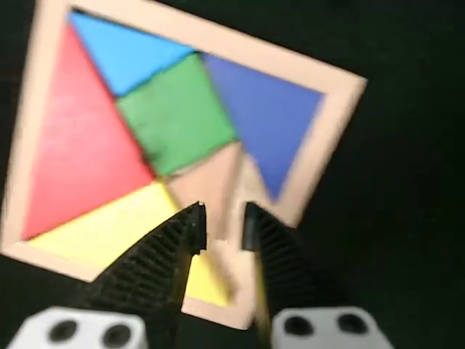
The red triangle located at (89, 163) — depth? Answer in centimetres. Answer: 14.2 cm
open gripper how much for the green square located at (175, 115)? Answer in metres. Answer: 0.037 m
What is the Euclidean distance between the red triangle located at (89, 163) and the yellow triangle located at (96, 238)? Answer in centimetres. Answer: 3.6 cm
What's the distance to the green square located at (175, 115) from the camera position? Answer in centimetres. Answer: 13.3 cm
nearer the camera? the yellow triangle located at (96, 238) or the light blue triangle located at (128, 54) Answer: the light blue triangle
